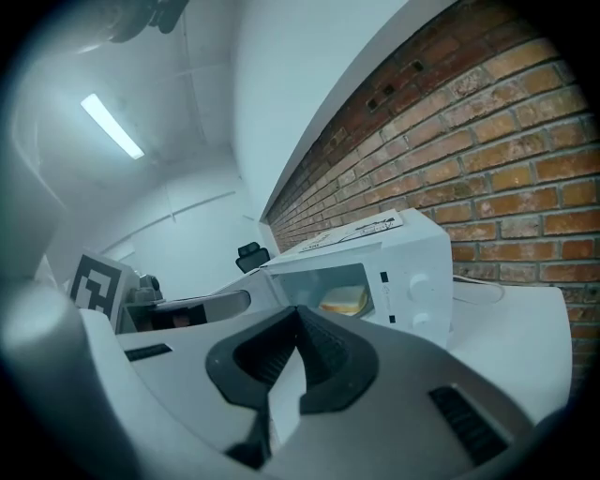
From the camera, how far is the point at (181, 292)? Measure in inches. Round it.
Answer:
78in.
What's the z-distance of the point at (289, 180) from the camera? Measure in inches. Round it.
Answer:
44in.
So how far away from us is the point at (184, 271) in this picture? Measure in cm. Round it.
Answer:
202cm.
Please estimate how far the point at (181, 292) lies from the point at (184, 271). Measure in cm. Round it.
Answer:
39cm.
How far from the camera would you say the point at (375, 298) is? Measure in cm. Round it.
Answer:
25cm.
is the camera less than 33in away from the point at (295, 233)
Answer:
No.
